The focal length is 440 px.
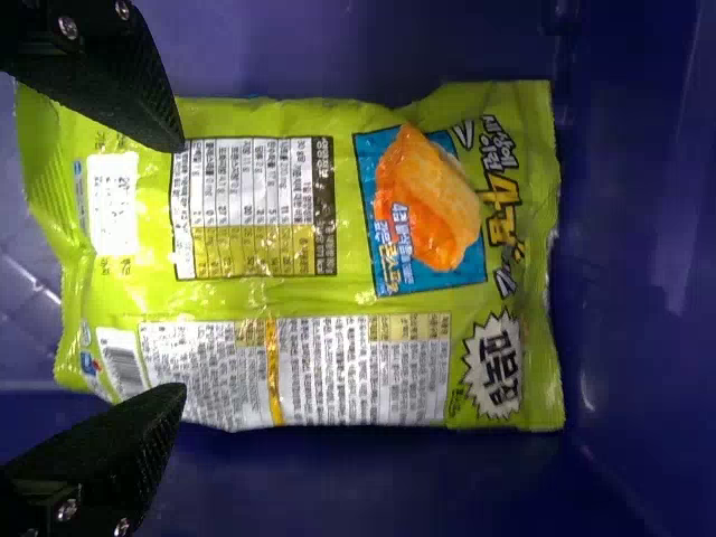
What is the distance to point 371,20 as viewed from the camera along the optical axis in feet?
0.675

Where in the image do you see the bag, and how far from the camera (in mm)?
(336, 294), 181 mm

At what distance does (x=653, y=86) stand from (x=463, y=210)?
0.082 m

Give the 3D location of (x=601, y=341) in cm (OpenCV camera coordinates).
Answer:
(10.3, 3.3, 18.9)

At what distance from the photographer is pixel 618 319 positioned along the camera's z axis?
0.590 feet

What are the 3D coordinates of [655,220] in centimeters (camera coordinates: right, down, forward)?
(10.7, -1.7, 16.1)

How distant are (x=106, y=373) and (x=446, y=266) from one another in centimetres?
15.5

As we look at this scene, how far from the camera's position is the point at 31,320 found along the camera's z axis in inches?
8.66

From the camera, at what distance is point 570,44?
8.13 inches

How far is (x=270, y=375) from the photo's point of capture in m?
0.184

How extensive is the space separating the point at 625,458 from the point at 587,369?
0.038 metres

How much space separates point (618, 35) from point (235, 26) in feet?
0.546

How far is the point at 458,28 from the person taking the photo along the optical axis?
20.8cm

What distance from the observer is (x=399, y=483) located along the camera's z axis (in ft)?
0.599

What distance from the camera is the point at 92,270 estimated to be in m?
0.183
